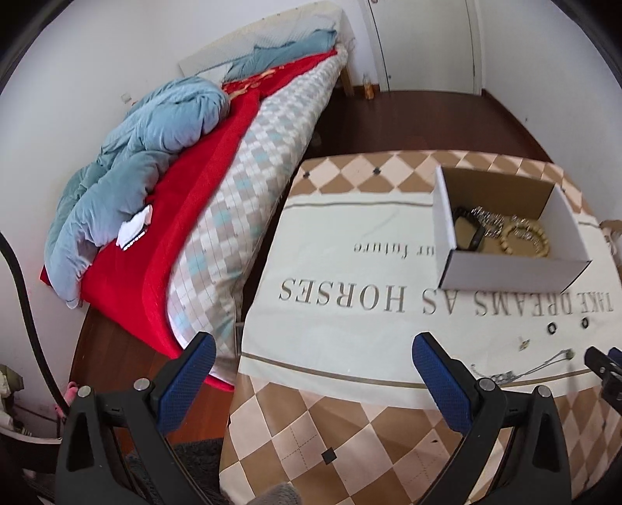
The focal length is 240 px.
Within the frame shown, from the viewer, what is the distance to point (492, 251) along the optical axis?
228 mm

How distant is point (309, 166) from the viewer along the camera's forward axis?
0.412m

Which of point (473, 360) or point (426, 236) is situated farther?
point (426, 236)

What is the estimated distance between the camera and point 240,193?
0.407 meters

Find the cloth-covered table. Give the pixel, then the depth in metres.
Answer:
(350, 241), 0.295 metres

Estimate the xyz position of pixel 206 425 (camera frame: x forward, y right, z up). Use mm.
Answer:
(674, -399, -606)

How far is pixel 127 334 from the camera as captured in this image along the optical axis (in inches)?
37.74

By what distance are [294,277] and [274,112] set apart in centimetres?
54.0

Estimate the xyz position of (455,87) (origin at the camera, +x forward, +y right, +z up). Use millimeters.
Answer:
(1354, 1233, 1523)

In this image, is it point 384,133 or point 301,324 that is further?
point 384,133

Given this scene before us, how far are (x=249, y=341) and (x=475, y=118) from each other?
181.4 cm

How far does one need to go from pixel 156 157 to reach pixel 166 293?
1.479 ft

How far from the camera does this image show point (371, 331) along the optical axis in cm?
22.8

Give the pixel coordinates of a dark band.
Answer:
(472, 233)

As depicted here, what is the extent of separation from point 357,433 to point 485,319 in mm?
170

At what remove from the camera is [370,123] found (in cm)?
130.8

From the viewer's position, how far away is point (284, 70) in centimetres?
98.1

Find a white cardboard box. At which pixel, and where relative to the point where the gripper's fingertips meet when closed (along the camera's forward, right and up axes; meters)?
(509, 268), offset (0.035, 0.183, 0.030)

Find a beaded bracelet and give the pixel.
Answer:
(525, 241)

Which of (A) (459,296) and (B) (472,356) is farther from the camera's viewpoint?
(A) (459,296)

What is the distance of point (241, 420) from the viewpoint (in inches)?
8.19

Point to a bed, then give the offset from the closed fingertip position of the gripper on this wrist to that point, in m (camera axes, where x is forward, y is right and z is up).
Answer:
(241, 155), offset (0.338, -0.156, 0.271)
